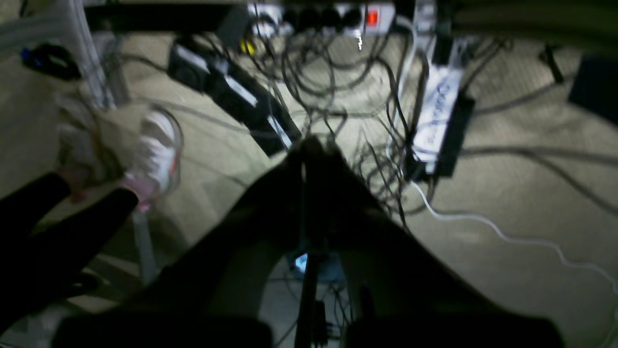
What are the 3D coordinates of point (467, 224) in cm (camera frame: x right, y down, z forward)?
(36.8, 11.4, 62.5)

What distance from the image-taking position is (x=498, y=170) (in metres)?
0.547

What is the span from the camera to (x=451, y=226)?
2.079ft

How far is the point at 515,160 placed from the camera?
53.0cm

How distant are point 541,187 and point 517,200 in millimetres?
50

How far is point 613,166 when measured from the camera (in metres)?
0.495

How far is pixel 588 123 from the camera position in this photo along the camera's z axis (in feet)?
1.527

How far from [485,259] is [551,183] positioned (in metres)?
0.239

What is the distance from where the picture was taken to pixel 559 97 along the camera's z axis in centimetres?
45.3

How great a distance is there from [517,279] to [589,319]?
0.270 m

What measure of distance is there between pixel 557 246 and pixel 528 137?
31.0 centimetres

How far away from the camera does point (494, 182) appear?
562 millimetres

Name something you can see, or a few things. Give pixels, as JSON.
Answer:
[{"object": "power strip", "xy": [357, 17]}]

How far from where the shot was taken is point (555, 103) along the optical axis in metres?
0.460

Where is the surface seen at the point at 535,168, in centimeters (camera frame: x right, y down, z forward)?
(45.3, -1.7, 52.9)
